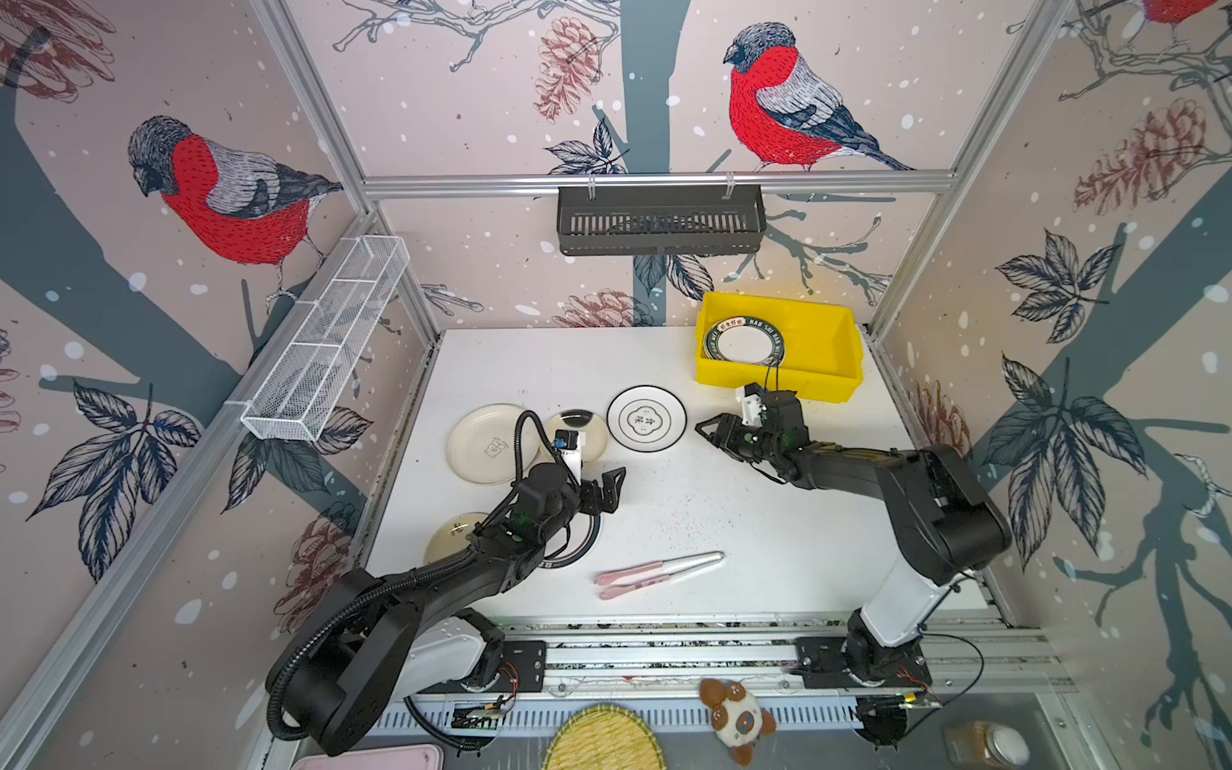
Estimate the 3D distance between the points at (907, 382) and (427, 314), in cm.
124.5
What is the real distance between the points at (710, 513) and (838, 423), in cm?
38.8
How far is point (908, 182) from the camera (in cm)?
96.6
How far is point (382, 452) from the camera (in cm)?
106.6
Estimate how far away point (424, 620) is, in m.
0.48
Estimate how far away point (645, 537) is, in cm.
88.8
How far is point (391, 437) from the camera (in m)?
1.10
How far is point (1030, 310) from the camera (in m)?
0.78
